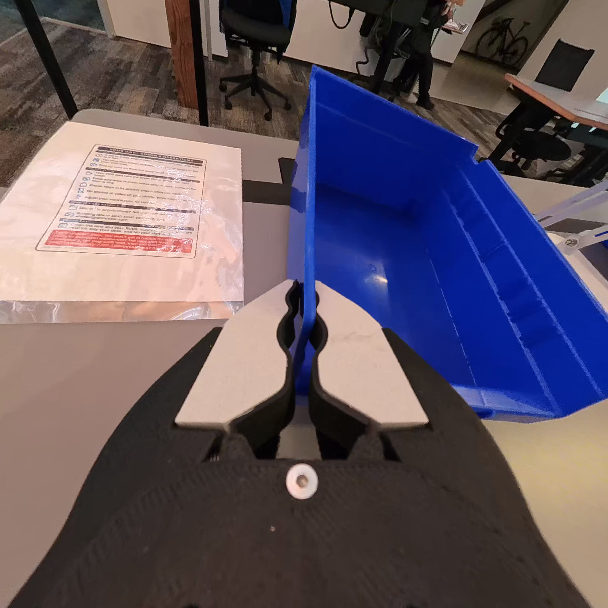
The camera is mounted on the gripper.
Distance, pixel column 379, row 330 to pixel column 95, row 195? (Unit: cm) Leave out the unit.
32.4
Pixel column 379, row 330 or pixel column 95, row 195, which one's closer?
pixel column 379, row 330
whats closer to the camera pixel column 156, row 15 or pixel column 529, row 312
pixel column 529, row 312
In three-dimensional space, how far apart are pixel column 160, row 150 and pixel column 196, row 246? (Unit: cm) Leave out the unit.
18.3
Which is closer to where the photo was taken from, pixel column 196, row 246 or pixel column 516, row 24?
pixel column 196, row 246
What is the Euclidean distance between pixel column 529, row 312 and pixel column 516, row 24? (Unit: cm) Leave out the unit.
793.7
